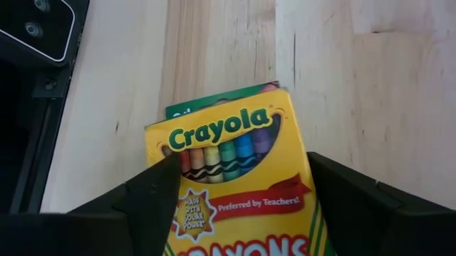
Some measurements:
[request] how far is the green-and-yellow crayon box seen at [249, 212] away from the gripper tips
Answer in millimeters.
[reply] 25mm
